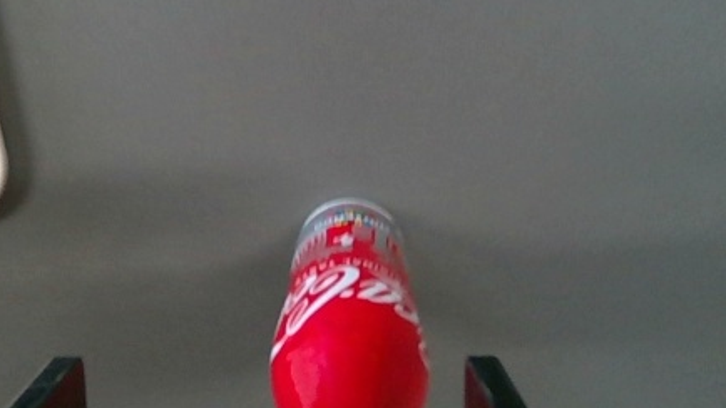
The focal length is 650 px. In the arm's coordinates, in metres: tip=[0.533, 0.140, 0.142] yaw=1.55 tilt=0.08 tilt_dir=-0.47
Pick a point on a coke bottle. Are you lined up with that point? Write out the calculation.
Coke bottle: pixel (347, 388)
Where the gripper would land: (299, 200)
Gap right in the picture ≈ 0.019 m
Gap up in the picture ≈ -0.012 m
Picture right, in the arm's axes = (cos(yaw), sin(yaw)) = (cos(1.55), sin(1.55)) = (0.021, 1.000)
Picture up, in the arm's axes = (-sin(yaw), cos(yaw)) = (-1.000, 0.021)
Move = gap right × picture right + gap up × picture up = 0.019 × (0.021, 1.000) + (-0.012) × (-1.000, 0.021) = (0.012, 0.019) m
Target = tip + move = (0.533, 0.140) + (0.012, 0.019) = (0.545, 0.159) m
Distance to move = √(0.012² + 0.019²) = 0.022 m
Lined up (within 0.02 m)? 0.022 ≥ 0.02, so no
